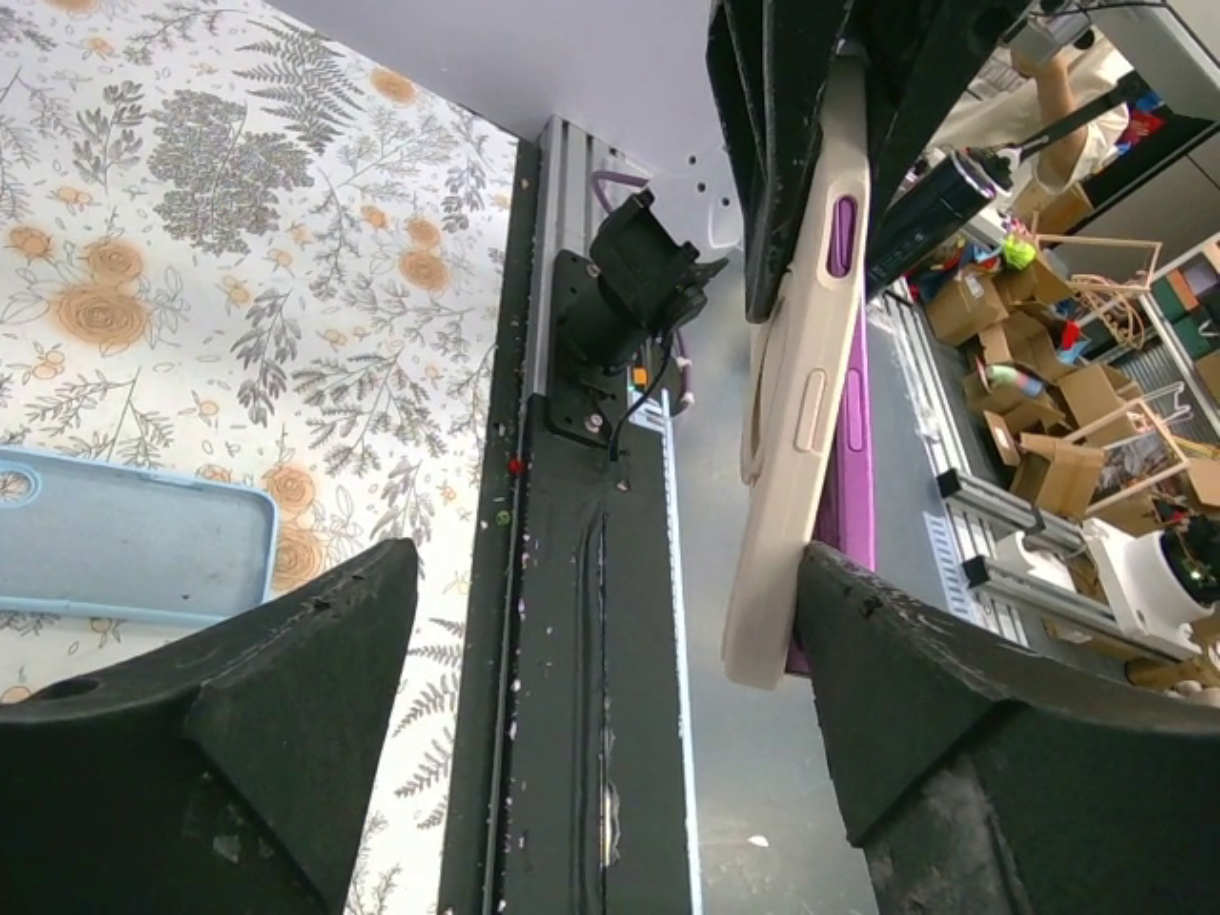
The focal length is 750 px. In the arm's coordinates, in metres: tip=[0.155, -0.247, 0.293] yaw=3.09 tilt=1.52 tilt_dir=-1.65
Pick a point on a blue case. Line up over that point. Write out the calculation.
Blue case: at (100, 538)
Going straight down, the gripper lands at: (292, 815)
Gap right in the image ≈ -0.120 m
Gap up in the image ≈ 0.108 m
Image right, in the arm's axes = (cos(yaw), sin(yaw)) = (cos(3.09), sin(3.09)) = (-0.999, 0.052)
Image up, in the arm's axes = (-sin(yaw), cos(yaw)) = (-0.052, -0.999)
Move = gap right × image right + gap up × image up = -0.120 × (-0.999, 0.052) + 0.108 × (-0.052, -0.999) = (0.114, -0.114) m
Goal = tip + move = (0.155, -0.247) + (0.114, -0.114) = (0.269, -0.361) m
Distance to move = √(0.114² + (-0.114)²) = 0.161 m
Lined up to begin with (within 0.02 m)? 0.161 ≥ 0.02, so no
